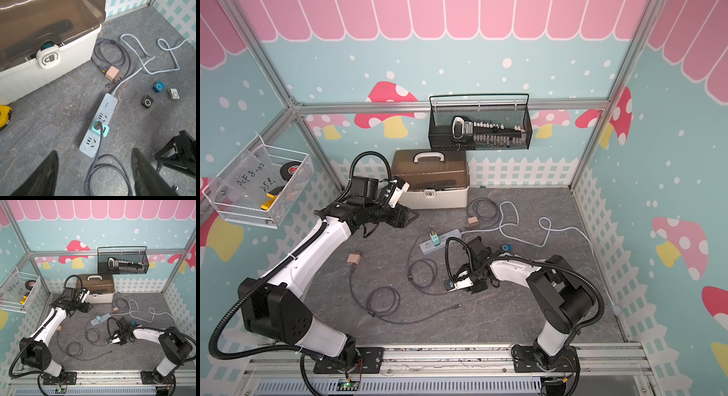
Prompt: lateral/vertical alignment correction for the storage box located at (20, 76)
Give it in cm. Roughly is fine.
Response: left 16cm / up 2cm

Prompt: What is the depth gap between the gripper fingertips and the power strip located at (103, 110), along the approach direction only, in cm? Roughly is fine.
Response: 21cm

Prompt: How far past the fingertips, in the pointing direction, is the storage box located at (20, 76), in cm? Roughly is fine.
Response: 16cm

Prompt: I need to line up with the power strip located at (103, 110). How far sideways, in cm? Roughly is fine.
Response: right 3cm

